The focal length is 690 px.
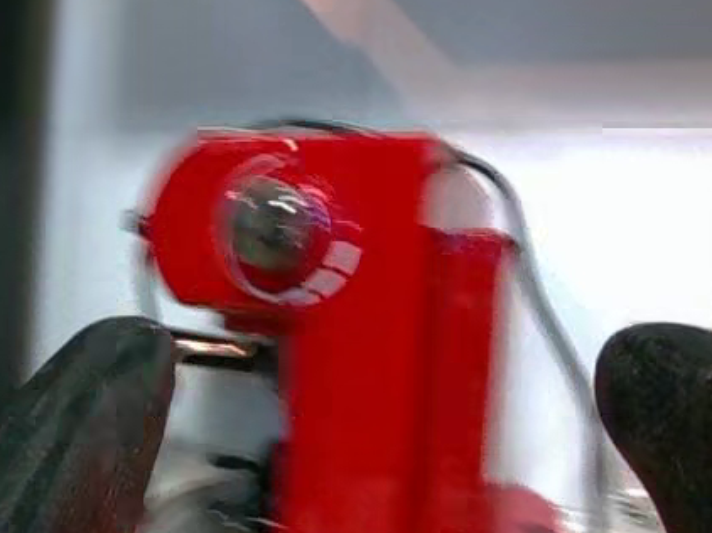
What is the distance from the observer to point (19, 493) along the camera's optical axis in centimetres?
5.9

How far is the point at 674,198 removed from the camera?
1.493 feet

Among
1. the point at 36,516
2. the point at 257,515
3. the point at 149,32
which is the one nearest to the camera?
the point at 36,516

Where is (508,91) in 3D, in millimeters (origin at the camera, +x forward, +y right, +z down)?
(497, 108, -124)

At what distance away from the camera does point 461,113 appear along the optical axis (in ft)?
1.663

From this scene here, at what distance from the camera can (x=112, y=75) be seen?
60.8cm

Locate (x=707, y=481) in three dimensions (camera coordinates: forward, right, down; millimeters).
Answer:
(77, 40, 24)

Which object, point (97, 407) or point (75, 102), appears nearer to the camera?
point (97, 407)

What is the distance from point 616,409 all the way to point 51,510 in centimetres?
7.3

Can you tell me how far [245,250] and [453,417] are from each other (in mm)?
134

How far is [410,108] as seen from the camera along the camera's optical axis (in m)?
0.521

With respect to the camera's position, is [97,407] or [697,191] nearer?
[97,407]

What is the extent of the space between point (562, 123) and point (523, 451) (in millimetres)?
227

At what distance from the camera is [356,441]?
0.328 meters

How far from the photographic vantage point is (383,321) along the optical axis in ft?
1.084

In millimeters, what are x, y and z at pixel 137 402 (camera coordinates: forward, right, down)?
(83, -27, 17)

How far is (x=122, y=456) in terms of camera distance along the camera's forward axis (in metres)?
0.077

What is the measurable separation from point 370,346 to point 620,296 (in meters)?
0.212

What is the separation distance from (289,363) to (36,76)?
42.1 centimetres

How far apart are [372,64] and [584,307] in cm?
24.2

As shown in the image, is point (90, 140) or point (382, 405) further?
point (90, 140)

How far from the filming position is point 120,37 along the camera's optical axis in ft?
1.996

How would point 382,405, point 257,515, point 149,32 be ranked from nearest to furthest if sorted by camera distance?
point 382,405, point 257,515, point 149,32
